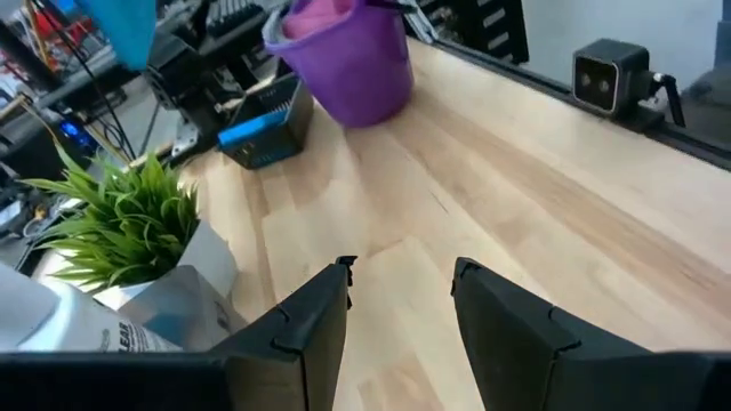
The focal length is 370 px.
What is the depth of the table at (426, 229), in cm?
29.6
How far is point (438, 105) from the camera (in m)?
0.425
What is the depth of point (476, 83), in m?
0.422
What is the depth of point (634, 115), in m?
0.284
